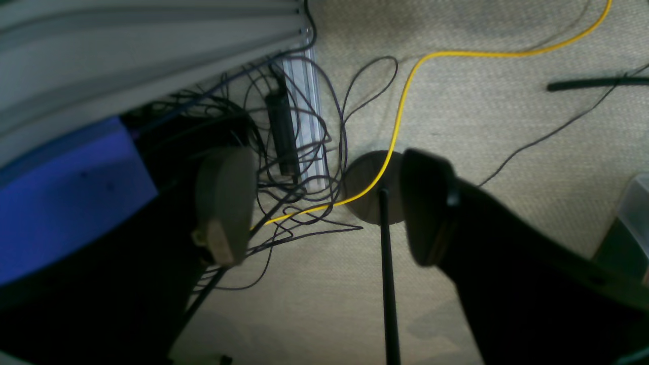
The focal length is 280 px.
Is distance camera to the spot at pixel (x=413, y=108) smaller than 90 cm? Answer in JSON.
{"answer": true}
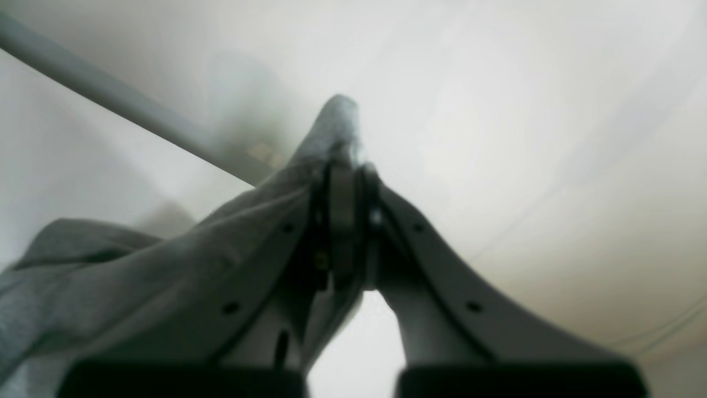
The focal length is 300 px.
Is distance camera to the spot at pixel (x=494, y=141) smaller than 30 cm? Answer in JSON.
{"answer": false}
